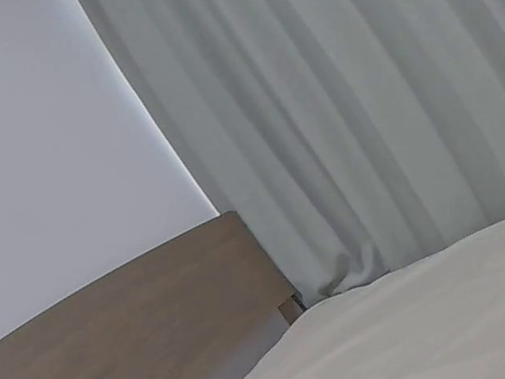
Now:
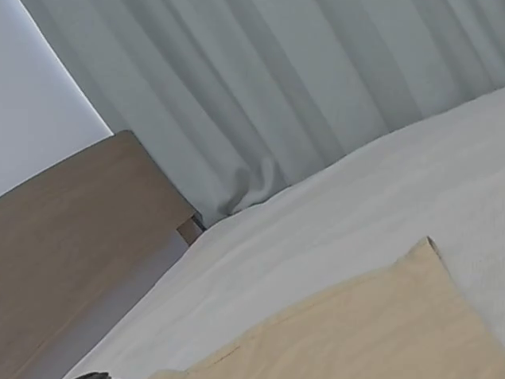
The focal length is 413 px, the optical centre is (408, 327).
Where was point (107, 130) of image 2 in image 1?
[213, 211]
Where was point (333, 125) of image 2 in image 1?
[433, 214]
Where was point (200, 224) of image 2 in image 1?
[300, 303]
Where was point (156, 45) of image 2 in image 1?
[261, 134]
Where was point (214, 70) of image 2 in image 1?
[317, 159]
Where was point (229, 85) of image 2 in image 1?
[332, 175]
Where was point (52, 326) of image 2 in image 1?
out of view
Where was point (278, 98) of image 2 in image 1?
[379, 188]
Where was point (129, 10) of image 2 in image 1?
[234, 99]
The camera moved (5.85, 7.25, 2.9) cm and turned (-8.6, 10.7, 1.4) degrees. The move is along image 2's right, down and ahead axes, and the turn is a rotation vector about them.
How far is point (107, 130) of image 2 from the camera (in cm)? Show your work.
Match in image 1: (213, 211)
Lens distortion: too large to triangulate
Estimated depth ≈ 115.2 cm
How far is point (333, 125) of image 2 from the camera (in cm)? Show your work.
Match in image 1: (433, 214)
Lens distortion: too large to triangulate
Estimated depth ≈ 108.6 cm
